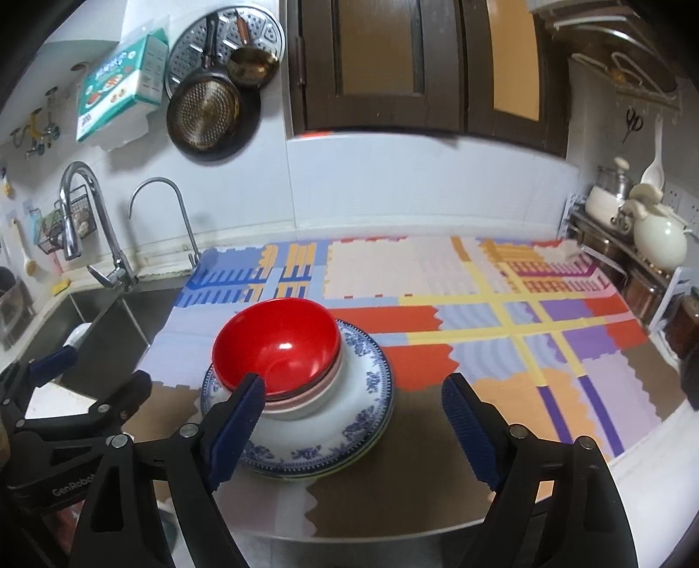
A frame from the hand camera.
Query: What is the depth value of the patchwork mat near (481,315)? (Use "unknown" if it's out of view.)
Result: About 39.3 centimeters from the camera.
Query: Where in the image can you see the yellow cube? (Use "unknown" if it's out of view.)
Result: unknown
Query: Guess how far point (222,477) is from the lens.
Result: Around 6.2 centimeters.
